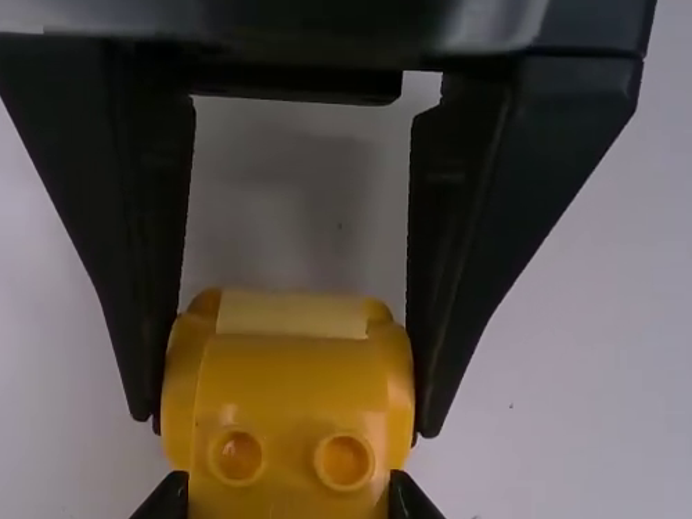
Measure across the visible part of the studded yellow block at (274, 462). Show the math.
Physical size ≈ 4.2 cm
Opposite edges: (172, 462), (403, 462)
Apparent size = 403 − 172 = 231 px
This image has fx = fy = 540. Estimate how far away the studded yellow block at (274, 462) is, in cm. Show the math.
Distance = focal length × physical size ÷ apparent size = 540 × 4.2 ÷ 231 = 9.8 cm
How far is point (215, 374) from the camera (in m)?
0.095
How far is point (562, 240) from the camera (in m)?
0.156
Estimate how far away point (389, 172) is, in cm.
16.0
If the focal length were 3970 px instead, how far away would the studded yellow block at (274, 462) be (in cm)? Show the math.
Distance = focal length × physical size ÷ apparent size = 3970 × 4.2 ÷ 231 = 72.2 cm
